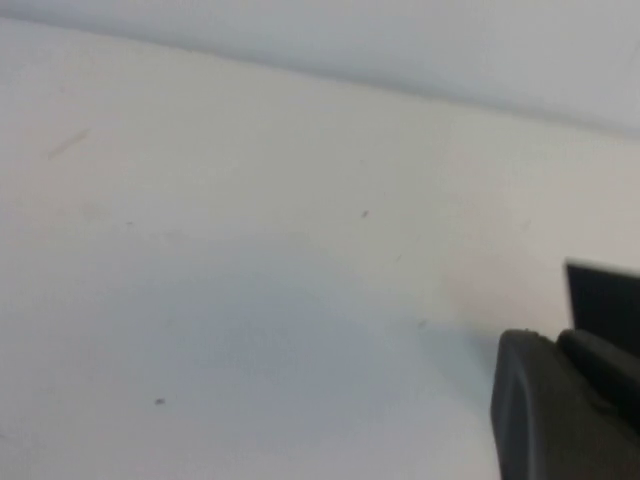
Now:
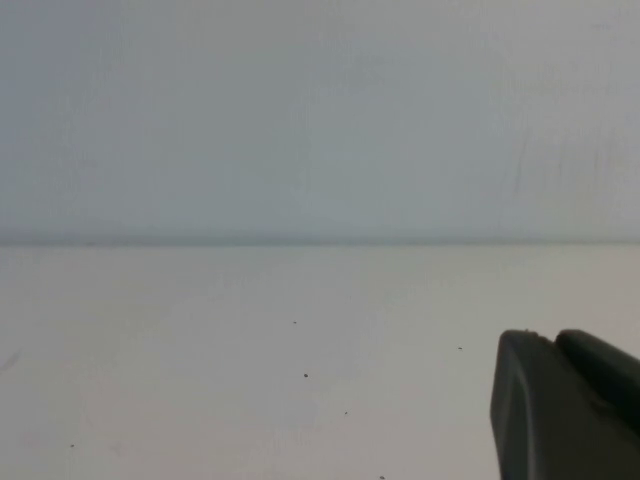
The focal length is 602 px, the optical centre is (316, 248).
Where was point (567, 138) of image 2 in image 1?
out of view
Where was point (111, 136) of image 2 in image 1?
out of view
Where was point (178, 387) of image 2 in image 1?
[239, 183]
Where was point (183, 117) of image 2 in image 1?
out of view
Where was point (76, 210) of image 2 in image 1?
out of view
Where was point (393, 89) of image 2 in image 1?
out of view
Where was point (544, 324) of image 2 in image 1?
[629, 190]
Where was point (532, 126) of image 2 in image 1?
out of view
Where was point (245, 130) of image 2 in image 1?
out of view
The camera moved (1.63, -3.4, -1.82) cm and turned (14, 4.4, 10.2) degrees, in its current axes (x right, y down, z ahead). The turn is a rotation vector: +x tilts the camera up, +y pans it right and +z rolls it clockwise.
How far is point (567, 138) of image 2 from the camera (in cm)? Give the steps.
Same point in image 1: out of view, so can't triangulate
Depth ≈ 73.2 cm
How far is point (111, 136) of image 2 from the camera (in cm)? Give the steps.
Same point in image 1: out of view, so can't triangulate
Depth ≈ 72.1 cm
